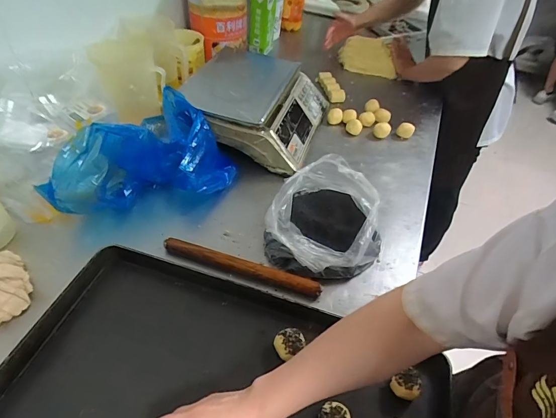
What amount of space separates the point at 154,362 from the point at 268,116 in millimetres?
522

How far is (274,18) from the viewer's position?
3.926 ft

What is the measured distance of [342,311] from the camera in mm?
601

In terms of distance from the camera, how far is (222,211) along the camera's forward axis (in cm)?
72.3

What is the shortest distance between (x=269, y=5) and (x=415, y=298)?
1083mm

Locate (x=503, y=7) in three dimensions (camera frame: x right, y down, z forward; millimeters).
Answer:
(651, -579, 1006)

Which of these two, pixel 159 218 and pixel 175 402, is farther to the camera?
pixel 159 218

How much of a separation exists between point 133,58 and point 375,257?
66.9 centimetres

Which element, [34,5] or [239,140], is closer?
[239,140]

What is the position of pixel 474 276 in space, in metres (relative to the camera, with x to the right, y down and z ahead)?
(0.170, 0.058, 0.302)

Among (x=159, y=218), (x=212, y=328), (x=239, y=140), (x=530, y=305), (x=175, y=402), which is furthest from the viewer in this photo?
(x=239, y=140)

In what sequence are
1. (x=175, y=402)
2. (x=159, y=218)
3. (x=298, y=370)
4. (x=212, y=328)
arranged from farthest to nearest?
(x=159, y=218) > (x=212, y=328) > (x=175, y=402) > (x=298, y=370)

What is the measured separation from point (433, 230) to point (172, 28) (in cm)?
138.1

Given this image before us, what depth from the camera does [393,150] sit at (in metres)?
0.936

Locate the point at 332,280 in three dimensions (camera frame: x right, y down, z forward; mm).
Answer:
(98, 127, 626)

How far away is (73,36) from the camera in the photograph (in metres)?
1.330

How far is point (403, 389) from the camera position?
0.489 m

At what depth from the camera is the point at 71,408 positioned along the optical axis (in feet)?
1.549

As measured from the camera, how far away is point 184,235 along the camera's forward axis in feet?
2.269

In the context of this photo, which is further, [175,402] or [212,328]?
[212,328]

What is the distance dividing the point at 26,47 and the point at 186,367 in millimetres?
1425

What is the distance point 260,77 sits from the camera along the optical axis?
908mm

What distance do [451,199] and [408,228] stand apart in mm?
1006
